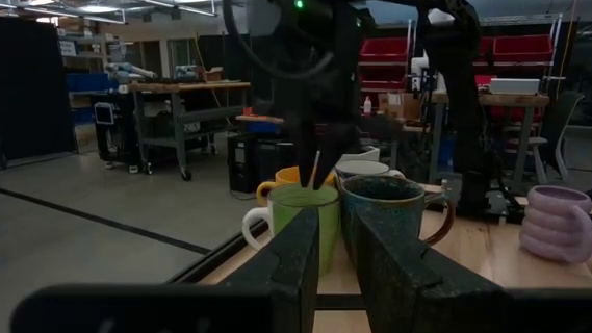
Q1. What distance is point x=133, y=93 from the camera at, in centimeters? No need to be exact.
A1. 357 centimeters

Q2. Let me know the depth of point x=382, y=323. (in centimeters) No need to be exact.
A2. 8 centimeters

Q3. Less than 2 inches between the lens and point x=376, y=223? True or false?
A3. false

